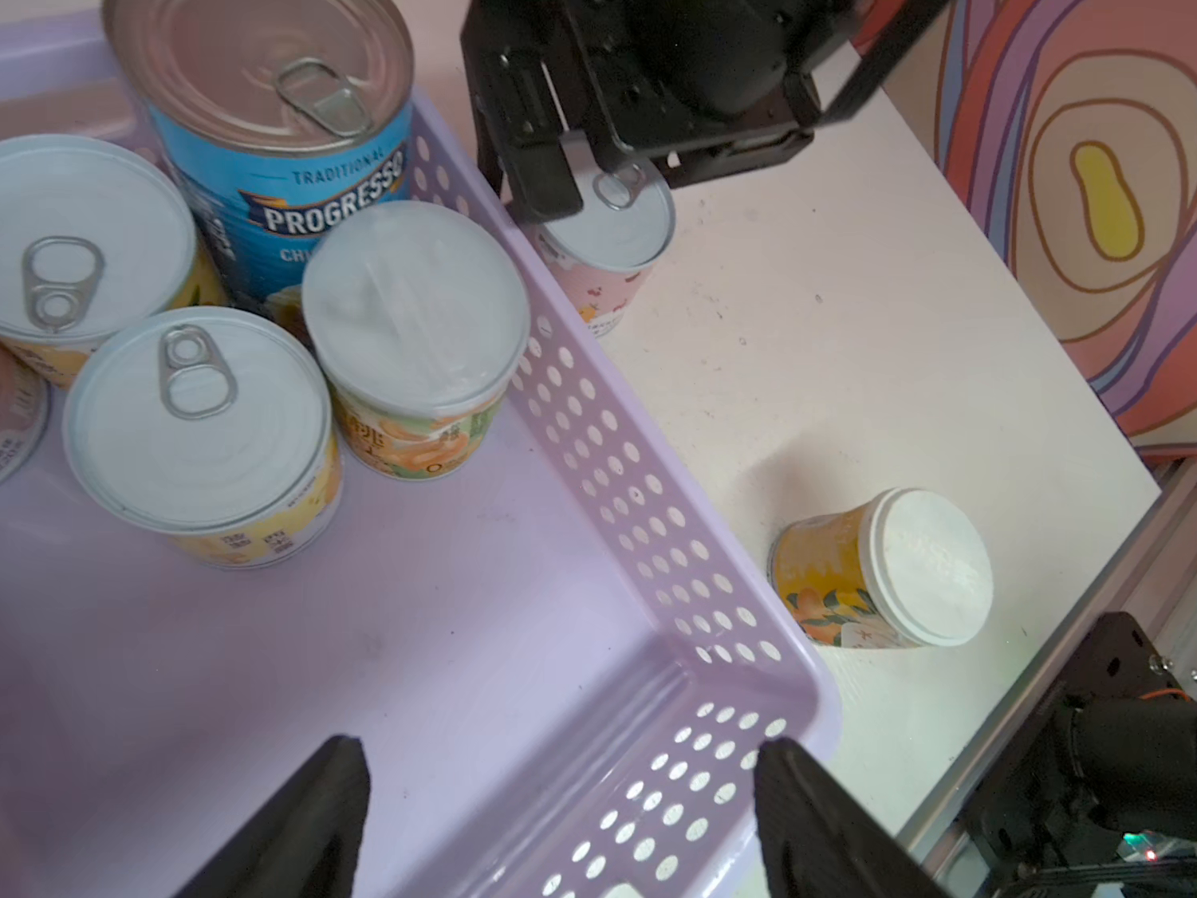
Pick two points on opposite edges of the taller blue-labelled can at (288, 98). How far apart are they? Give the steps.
Actual size ≈ 8.6 cm
Edge pixels: (166, 158), (410, 39)
Size in the image = sqrt((410 - 166)^2 + (158 - 39)^2) = 271 px
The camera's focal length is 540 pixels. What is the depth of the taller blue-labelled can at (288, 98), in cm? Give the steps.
Distance = focal length * actual size / size in the image = 540 * 8.6 / 271 = 17.1 cm
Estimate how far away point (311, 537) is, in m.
0.222
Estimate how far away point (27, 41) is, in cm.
17.5
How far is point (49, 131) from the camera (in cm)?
24.7
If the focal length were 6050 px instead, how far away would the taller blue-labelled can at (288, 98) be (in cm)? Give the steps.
Distance = focal length * actual size / size in the image = 6050 * 8.6 / 271 = 192.0 cm
